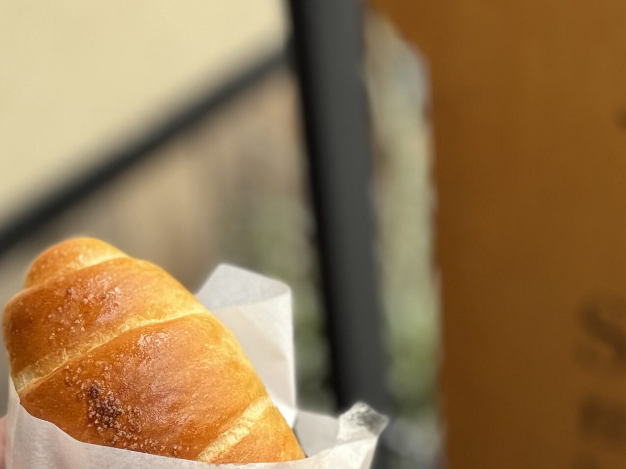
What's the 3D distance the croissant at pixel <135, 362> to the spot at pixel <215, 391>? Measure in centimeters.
2.5 cm.
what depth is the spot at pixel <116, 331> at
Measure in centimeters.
45.1 cm.
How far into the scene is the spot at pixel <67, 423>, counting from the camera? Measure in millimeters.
445 mm.
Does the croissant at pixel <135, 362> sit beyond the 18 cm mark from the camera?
Yes.
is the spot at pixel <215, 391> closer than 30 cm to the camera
No.
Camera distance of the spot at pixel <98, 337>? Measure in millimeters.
450 mm.
